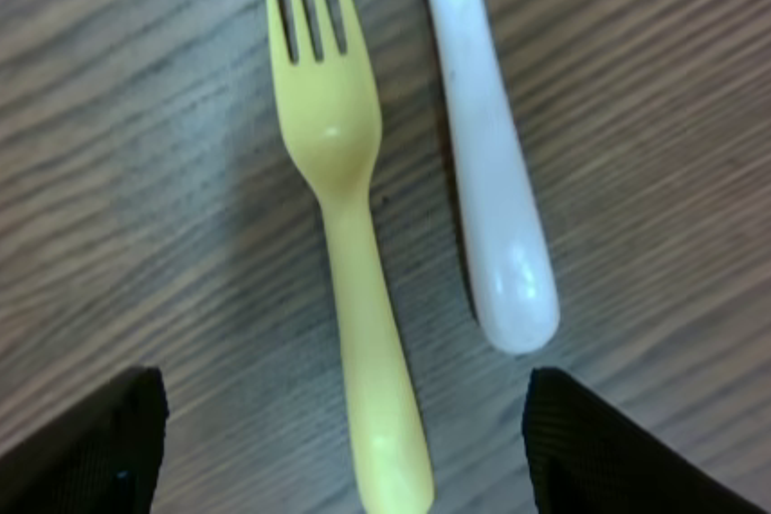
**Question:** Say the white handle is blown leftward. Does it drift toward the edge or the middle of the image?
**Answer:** the middle

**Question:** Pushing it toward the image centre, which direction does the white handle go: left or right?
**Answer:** left

